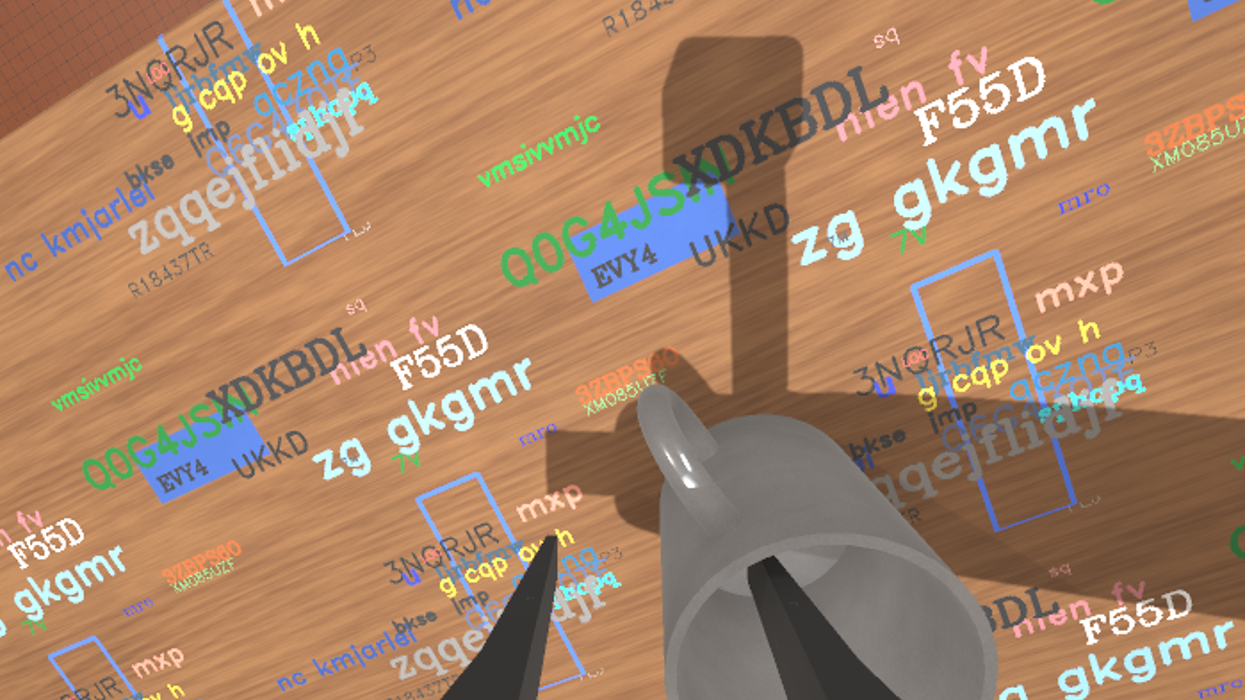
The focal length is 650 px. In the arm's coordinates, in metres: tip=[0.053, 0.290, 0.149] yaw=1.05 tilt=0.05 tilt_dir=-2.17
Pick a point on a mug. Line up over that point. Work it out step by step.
Mug: pixel (845, 583)
Going straight down, the gripper lands at: (652, 464)
Offset right in the image ≈ 0.073 m
Offset up in the image ≈ -0.037 m
Image right, in the arm's axes = (cos(yaw), sin(yaw)) = (cos(1.05), sin(1.05)) = (0.498, 0.867)
Image up, in the arm's axes = (-sin(yaw), cos(yaw)) = (-0.867, 0.498)
Move = offset right × image right + offset up × image up = 0.073 × (0.498, 0.867) + (-0.037) × (-0.867, 0.498) = (0.068, 0.045) m
Goal = tip + move = (0.053, 0.290) + (0.068, 0.045) = (0.121, 0.335) m
Length of the move = √(0.068² + 0.045²) = 0.082 m
Lined up before moving (within 0.02 m)? 0.082 ≥ 0.02, so no
